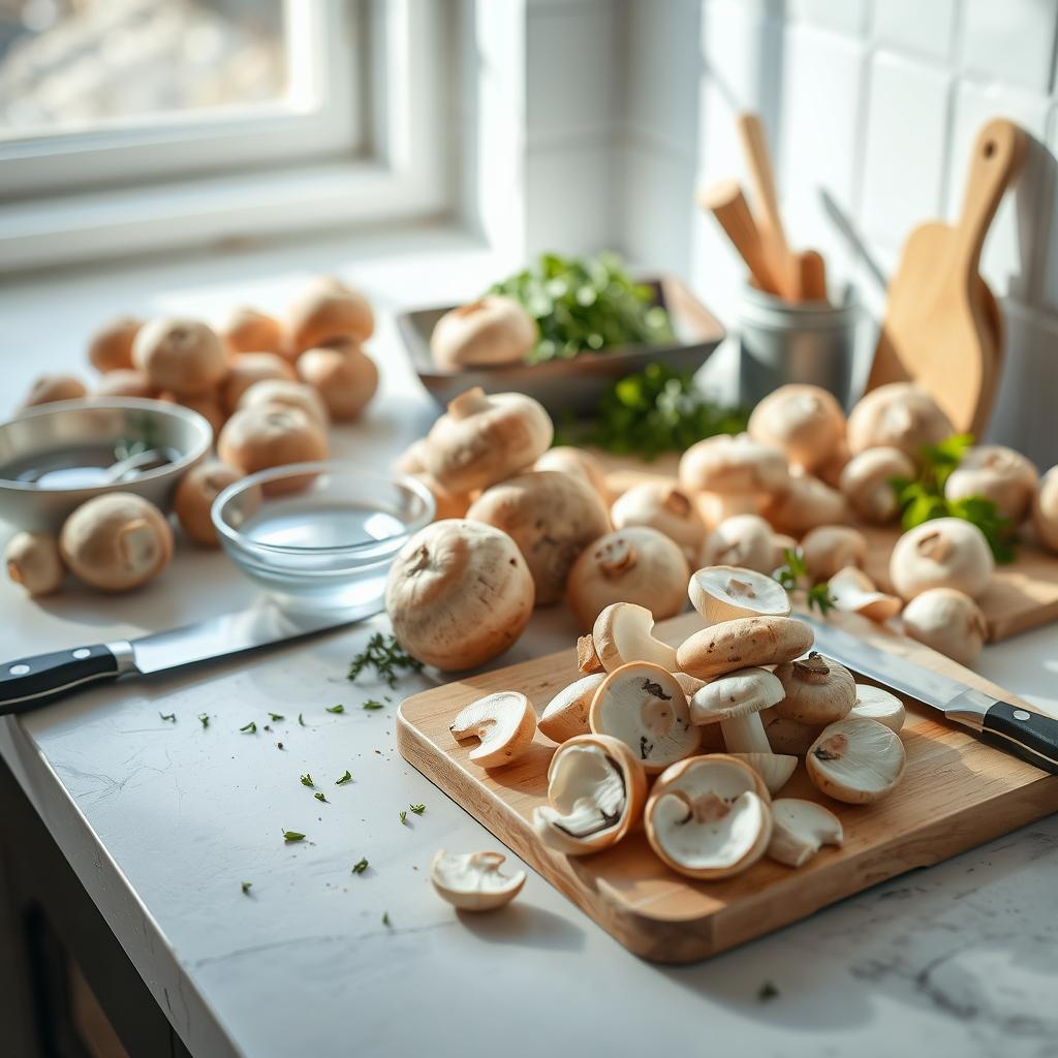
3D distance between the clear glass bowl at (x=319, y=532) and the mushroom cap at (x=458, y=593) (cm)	15
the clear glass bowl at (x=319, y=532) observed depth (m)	1.09
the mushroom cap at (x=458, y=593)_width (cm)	7
